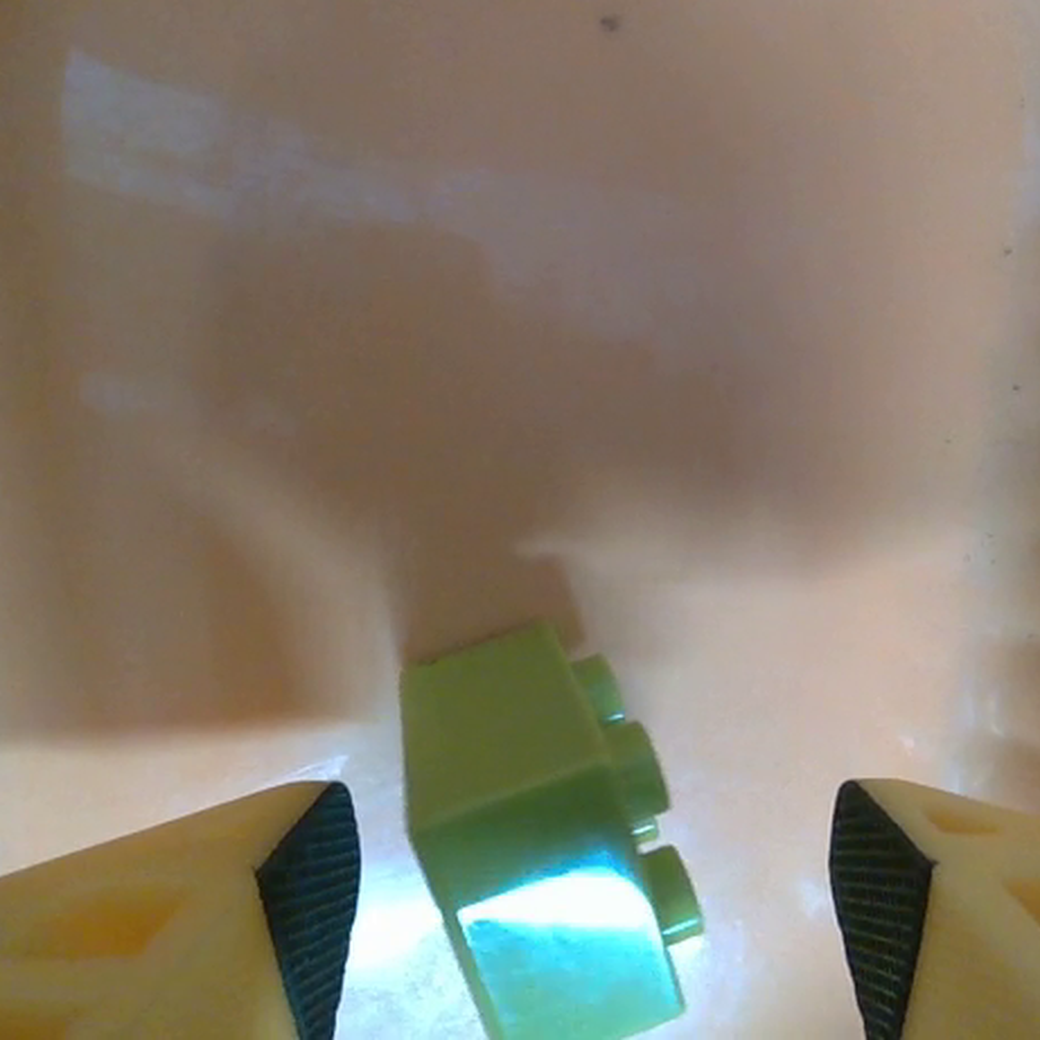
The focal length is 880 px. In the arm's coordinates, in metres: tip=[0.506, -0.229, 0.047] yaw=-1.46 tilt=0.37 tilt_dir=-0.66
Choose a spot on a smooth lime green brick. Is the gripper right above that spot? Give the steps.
Smooth lime green brick: at (533, 781)
Spot straight below the gripper: (595, 821)
Error right in the picture: about -0.009 m
Error up in the picture: about 0.011 m
Picture right, in the arm's axes = (cos(yaw), sin(yaw)) = (cos(-1.46), sin(-1.46)) = (0.111, -0.994)
Picture up, in the arm's axes = (-sin(yaw), cos(yaw)) = (0.994, 0.111)
Move = error right * picture right + error up * picture up = -0.009 * (0.111, -0.994) + 0.011 * (0.994, 0.111) = (0.010, 0.010) m
New position = tip + move = (0.506, -0.229) + (0.010, 0.010) = (0.516, -0.219) m
Length of the move = sqrt(0.010^2 + 0.010^2) = 0.014 m
Lined up (within 0.02 m)? 0.014 < 0.02, so yes
